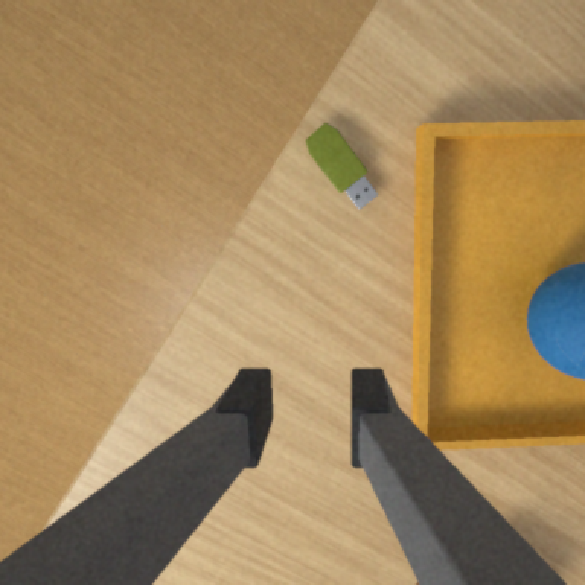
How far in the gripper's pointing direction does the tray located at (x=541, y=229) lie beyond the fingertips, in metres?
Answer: 0.118 m more.
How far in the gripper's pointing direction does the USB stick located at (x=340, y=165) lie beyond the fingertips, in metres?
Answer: 0.109 m more.
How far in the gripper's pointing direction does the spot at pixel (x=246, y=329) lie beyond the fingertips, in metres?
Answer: 0.115 m more.
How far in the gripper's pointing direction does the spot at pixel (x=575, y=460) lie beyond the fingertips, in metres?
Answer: 0.122 m more.
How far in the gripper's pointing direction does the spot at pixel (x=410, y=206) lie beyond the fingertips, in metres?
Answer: 0.119 m more.
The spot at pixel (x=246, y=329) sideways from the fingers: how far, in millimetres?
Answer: That's 46 mm to the left.
